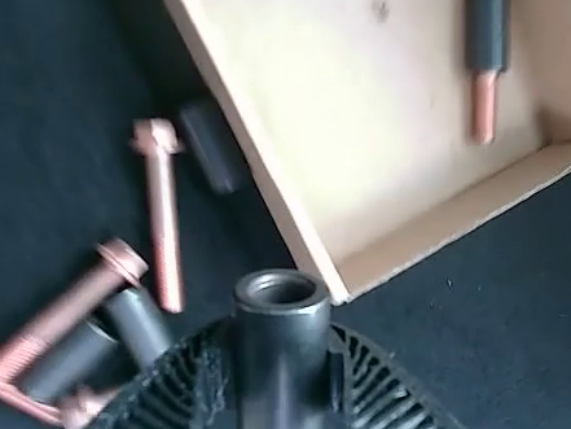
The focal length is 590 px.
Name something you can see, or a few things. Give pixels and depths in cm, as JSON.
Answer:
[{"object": "black sleeve", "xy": [279, 394], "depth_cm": 11.5}, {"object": "loose sleeve", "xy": [209, 145], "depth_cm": 23.2}]

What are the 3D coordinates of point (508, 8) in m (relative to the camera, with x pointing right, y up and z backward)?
(0.098, 0.090, -0.263)

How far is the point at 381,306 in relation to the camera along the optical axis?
28.0 centimetres

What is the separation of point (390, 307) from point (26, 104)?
180 mm

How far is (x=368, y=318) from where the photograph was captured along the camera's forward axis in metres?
0.28

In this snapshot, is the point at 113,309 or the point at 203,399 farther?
the point at 113,309

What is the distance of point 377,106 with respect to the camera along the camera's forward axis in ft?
0.88

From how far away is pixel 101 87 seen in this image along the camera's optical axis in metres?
0.23

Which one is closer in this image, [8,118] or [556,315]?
[8,118]

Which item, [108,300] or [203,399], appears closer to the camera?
[203,399]

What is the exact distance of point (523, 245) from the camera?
303mm

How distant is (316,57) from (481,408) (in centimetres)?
19.7

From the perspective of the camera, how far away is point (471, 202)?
0.891 feet

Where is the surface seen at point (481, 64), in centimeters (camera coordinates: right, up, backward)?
(8.7, 6.7, -26.5)

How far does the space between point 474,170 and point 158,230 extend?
15.3 centimetres

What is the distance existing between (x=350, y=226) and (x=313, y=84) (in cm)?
6.5

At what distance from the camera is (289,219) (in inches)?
8.92

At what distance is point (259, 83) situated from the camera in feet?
0.82
